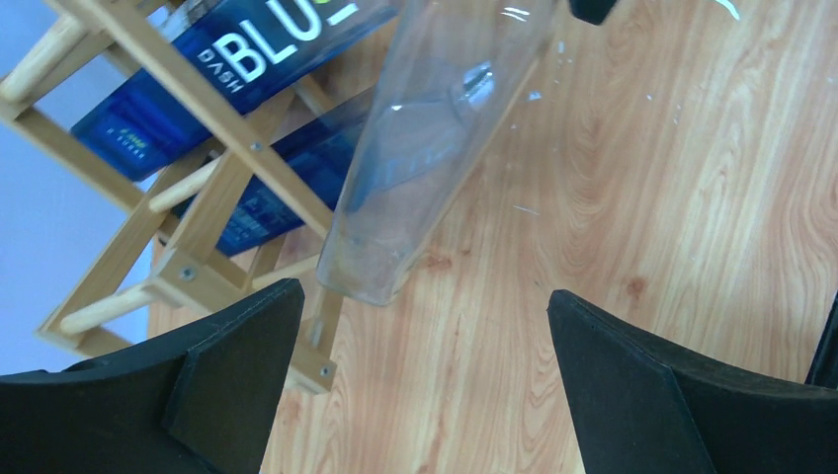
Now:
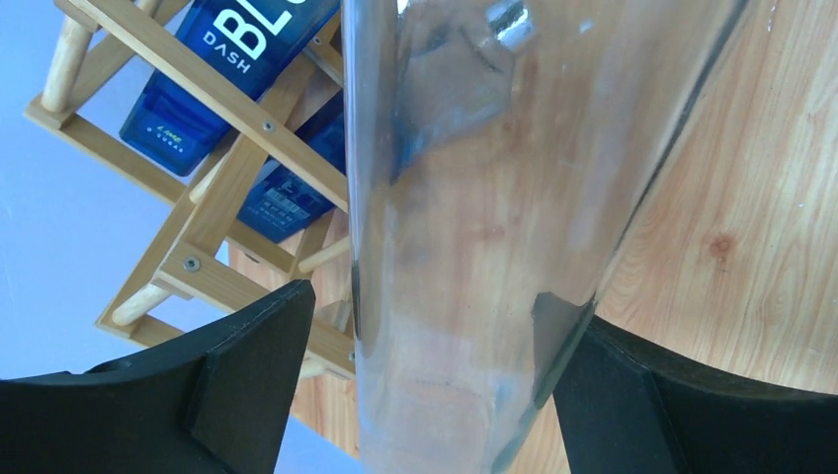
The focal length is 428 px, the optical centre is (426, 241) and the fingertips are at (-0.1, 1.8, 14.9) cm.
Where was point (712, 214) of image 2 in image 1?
[630, 260]
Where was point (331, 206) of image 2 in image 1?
[293, 227]
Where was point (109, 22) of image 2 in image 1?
[117, 28]
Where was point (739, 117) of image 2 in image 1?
[653, 185]
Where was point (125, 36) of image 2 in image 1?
[131, 43]
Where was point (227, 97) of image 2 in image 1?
[221, 113]
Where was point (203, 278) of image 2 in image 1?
[197, 288]
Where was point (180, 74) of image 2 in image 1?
[181, 86]
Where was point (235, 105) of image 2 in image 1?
[227, 122]
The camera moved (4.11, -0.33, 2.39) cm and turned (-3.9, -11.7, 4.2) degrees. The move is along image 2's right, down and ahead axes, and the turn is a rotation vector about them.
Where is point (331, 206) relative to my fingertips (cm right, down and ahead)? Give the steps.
Match in image 1: (293, 227)
Lens distortion: small
Corrected for the turn = (293, 227) rotated by (3.9, 11.7, -4.2) degrees = (382, 205)
Disparity in x = 382 - 331 = 51 px
Pixels from centre = 382 - 426 = -44 px
Depth = (focal length · move right - pixels from centre · move ahead) / disparity = (428 · 4.11 - (-44) · 2.39) / 51 = (1759.08 - (-105.16)) / 51 = 1864.24 / 51 = 36.6 cm
Right of the camera = (x - centre x) · depth / focal length = (331 - 426) · 36.6 / 428 = -8.1 cm
Down from the camera = (y - centre y) · depth / focal length = (206 - 241) · 36.6 / 428 = -3.0 cm
Offset = (right, down, depth) - fingertips = (-8.1, -3.0, 36.6) - (-0.1, 1.8, 14.9) = (-8.0, -4.8, 21.7) cm
Between the fingers? no
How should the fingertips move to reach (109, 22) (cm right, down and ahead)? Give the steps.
Match in image 1: (117, 28)
Lens distortion: small
Corrected for the turn = (117, 28) rotated by (3.9, 11.7, -4.2) degrees = (213, 37)
Disparity in x = 213 - 109 = 104 px
Pixels from centre = 213 - 426 = -213 px
Depth = (focal length · move right - pixels from centre · move ahead) / disparity = (428 · 4.11 - (-213) · 2.39) / 104 = (1759.08 - (-509.07)) / 104 = 2268.15 / 104 = 21.8 cm
Right of the camera ≈ -16.4 cm
Down from the camera ≈ -11.3 cm
Offset = (right, down, depth) - fingertips = (-16.4, -11.3, 21.8) - (-0.1, 1.8, 14.9) = (-16.3, -13.1, 6.9) cm
Between the fingers? no
